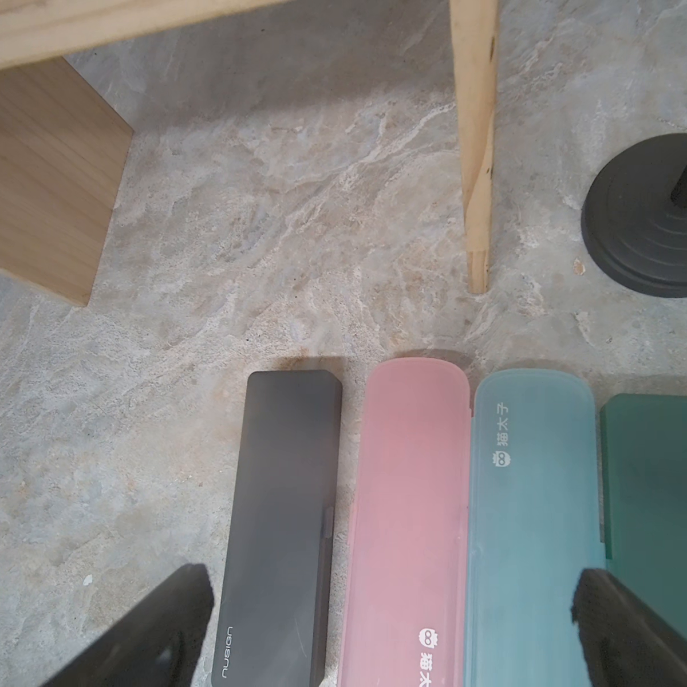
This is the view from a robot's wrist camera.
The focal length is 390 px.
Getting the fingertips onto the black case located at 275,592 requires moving 7.8 cm left, 15.3 cm down and 10.2 cm forward.
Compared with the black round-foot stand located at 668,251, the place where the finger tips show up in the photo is lower.
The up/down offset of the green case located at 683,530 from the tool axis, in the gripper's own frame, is 8.3 cm down.
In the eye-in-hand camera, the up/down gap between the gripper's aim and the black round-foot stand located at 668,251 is 3.6 cm up.
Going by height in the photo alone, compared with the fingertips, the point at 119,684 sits lower.
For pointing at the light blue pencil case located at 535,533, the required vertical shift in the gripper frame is down.
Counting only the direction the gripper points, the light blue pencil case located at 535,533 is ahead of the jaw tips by 10.3 cm.
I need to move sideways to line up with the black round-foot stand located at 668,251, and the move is 18.0 cm right.
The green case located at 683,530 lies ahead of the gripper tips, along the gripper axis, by 8.9 cm.
